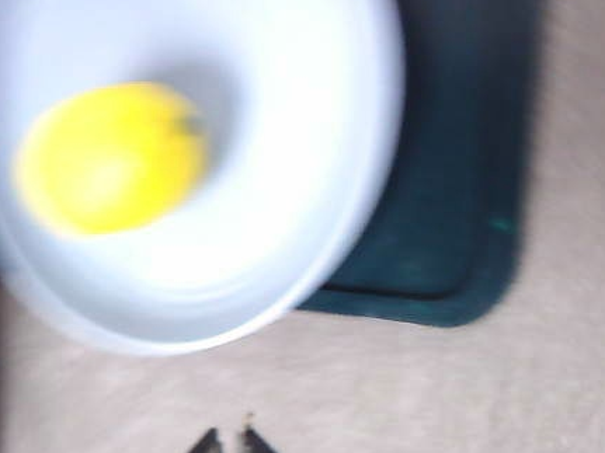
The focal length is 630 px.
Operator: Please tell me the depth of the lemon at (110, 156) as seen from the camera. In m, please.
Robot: Approximately 0.220m
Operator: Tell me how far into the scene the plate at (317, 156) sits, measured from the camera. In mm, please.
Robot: Approximately 233mm
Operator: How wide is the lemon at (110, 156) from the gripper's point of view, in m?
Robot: Approximately 0.050m
